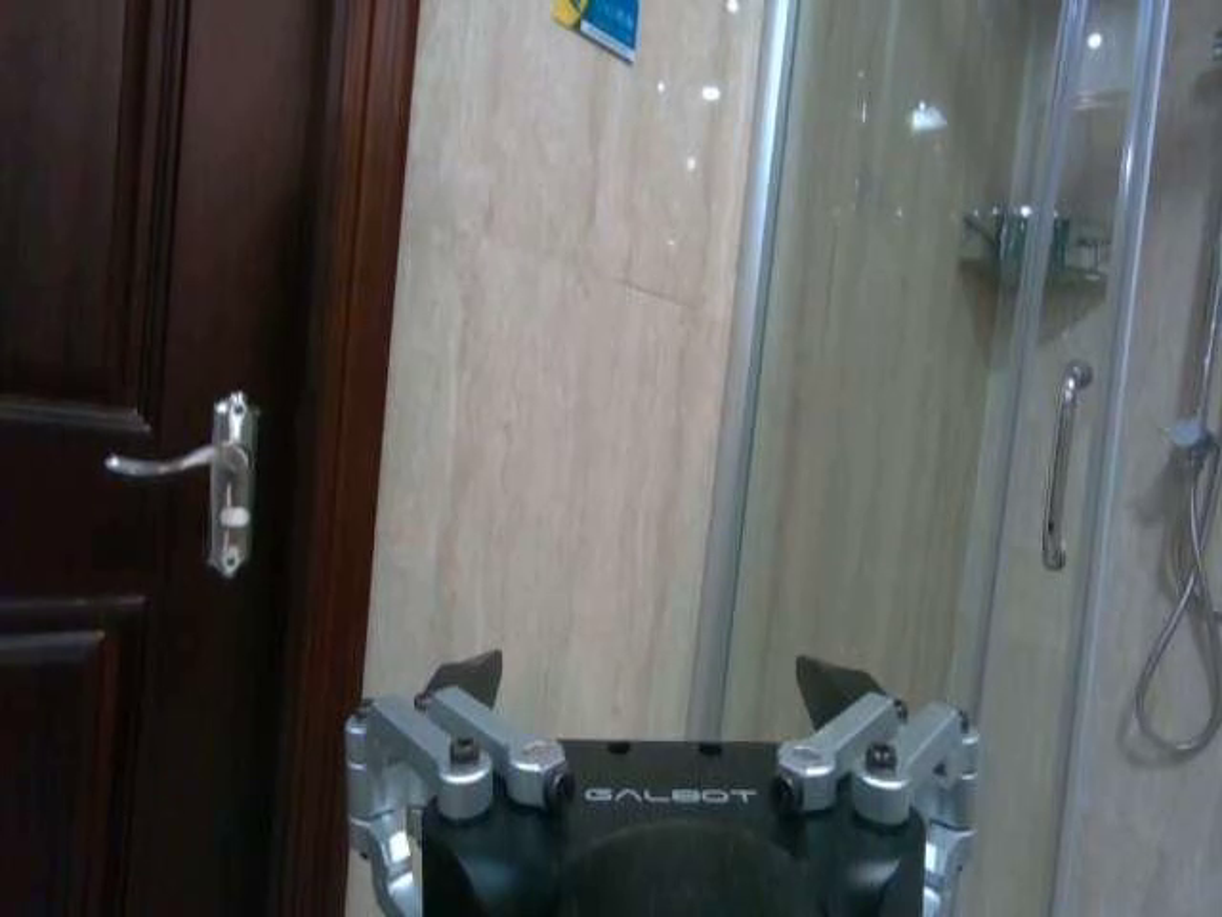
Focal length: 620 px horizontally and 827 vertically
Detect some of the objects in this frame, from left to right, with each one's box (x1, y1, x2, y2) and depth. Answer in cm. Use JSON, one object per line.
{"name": "dark brown wooden door", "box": [0, 0, 330, 915], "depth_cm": 60.5}
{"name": "glass shower door", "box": [962, 0, 1153, 917], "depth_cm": 63.4}

